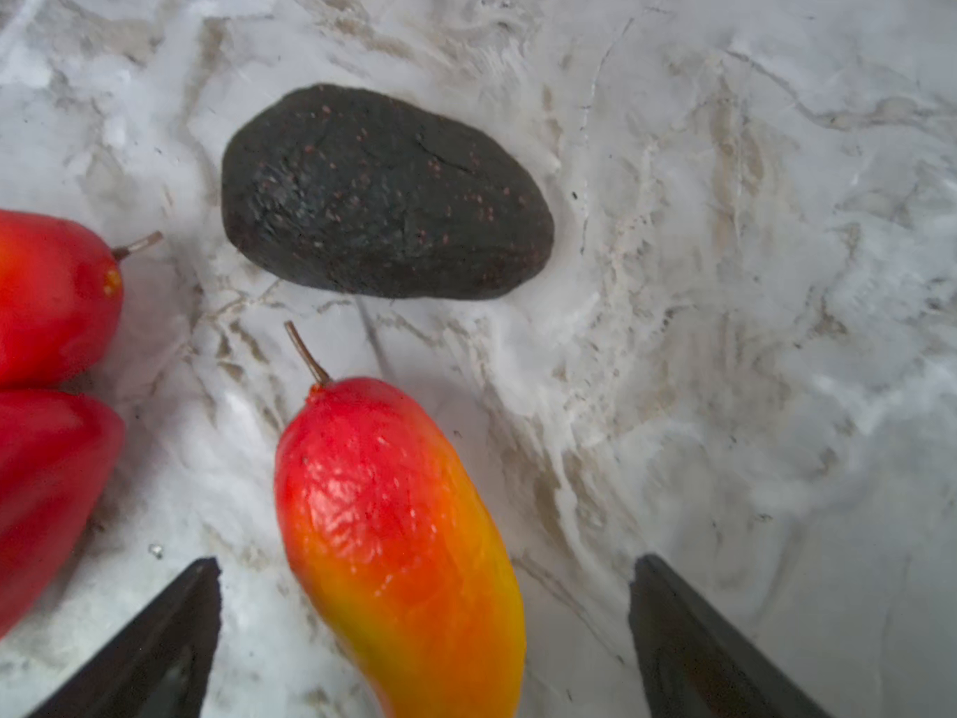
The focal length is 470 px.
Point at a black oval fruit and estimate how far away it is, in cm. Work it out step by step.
Pixel: (375, 200)
Edges: (222, 172), (552, 219)
Apparent size = √((552 − 222)² + (219 − 172)²) = 333 px
Real size ≈ 8.5 cm
Distance from the camera = focal length × real size / apparent size = 470 × 8.5 / 333 = 12.0 cm
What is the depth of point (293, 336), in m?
0.146
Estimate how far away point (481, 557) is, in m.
0.101
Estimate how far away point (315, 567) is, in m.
0.097
